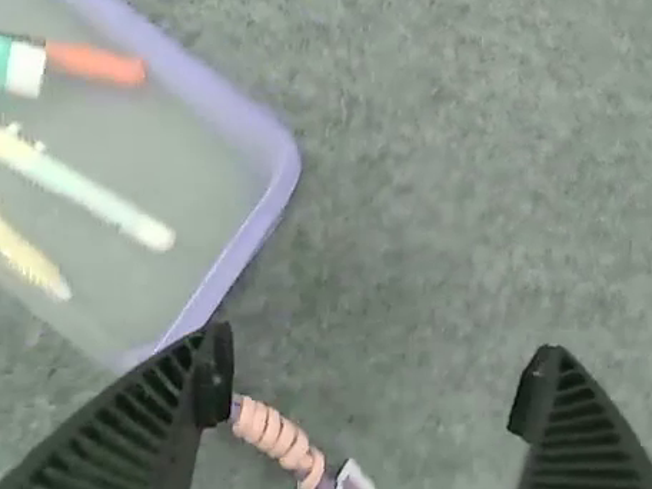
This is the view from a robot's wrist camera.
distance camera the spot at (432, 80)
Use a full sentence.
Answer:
Along the camera's viewing axis, the spot at (432, 80) is 35.8 centimetres out.
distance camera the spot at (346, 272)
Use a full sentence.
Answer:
Along the camera's viewing axis, the spot at (346, 272) is 30.2 centimetres out.
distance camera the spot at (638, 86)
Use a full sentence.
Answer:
Along the camera's viewing axis, the spot at (638, 86) is 42.5 centimetres out.
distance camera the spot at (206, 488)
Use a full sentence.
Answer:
Along the camera's viewing axis, the spot at (206, 488) is 25.2 centimetres out.
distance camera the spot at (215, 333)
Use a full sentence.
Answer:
Along the camera's viewing axis, the spot at (215, 333) is 12.5 centimetres out.
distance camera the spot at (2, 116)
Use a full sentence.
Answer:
Along the camera's viewing axis, the spot at (2, 116) is 25.8 centimetres out.
